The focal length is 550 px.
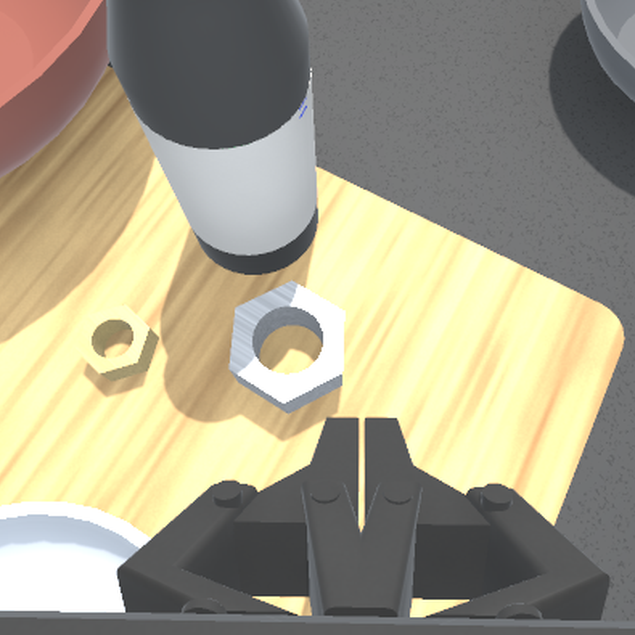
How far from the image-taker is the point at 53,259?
190 millimetres

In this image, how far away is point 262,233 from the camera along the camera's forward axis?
0.161 meters

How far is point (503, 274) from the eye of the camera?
18.3cm

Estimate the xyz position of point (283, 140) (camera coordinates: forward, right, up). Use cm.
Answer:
(12.9, -0.8, 4.1)

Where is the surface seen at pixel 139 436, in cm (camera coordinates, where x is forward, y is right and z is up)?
(16.9, -5.3, -3.5)

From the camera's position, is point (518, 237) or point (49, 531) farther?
point (518, 237)

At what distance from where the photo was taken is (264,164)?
0.433 ft

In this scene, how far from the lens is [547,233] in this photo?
188mm

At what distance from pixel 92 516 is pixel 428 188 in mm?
145

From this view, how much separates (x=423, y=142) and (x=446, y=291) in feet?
0.197

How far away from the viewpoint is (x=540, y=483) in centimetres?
16.0

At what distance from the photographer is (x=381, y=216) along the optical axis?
0.631ft

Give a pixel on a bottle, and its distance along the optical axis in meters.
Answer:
(209, 52), 0.103 meters

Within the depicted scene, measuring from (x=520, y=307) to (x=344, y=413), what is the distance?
0.068 meters

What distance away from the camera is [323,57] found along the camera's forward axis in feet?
0.713

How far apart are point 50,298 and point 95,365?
3.5 centimetres

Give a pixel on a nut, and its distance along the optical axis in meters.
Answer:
[275,317], 0.170 meters
